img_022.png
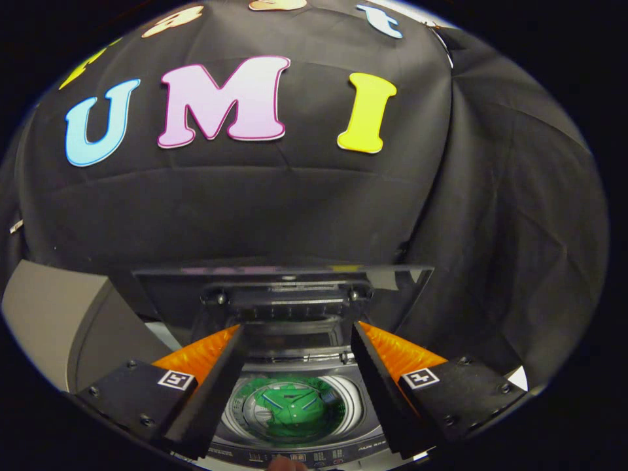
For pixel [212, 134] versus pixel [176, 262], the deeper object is pixel [176, 262].
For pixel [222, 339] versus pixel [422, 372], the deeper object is pixel [222, 339].
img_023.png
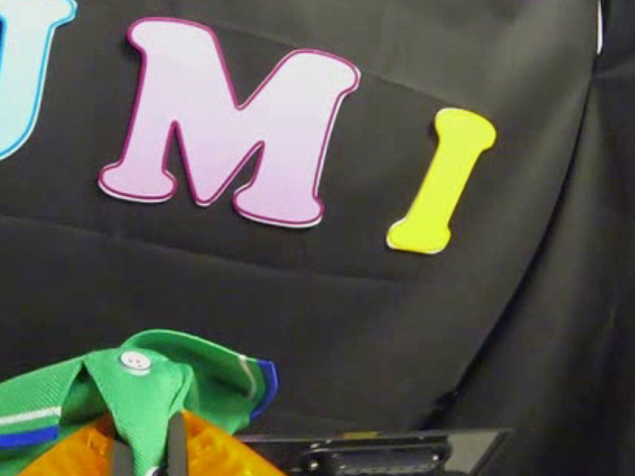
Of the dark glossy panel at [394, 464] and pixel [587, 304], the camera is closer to the dark glossy panel at [394, 464].
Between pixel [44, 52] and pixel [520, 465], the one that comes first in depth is pixel [44, 52].
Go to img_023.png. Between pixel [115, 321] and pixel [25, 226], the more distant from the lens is pixel [115, 321].
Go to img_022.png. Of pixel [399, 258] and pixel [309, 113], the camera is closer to pixel [309, 113].
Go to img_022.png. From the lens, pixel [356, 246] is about 85.2 centimetres away.
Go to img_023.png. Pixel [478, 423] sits 116.1 centimetres from the camera.
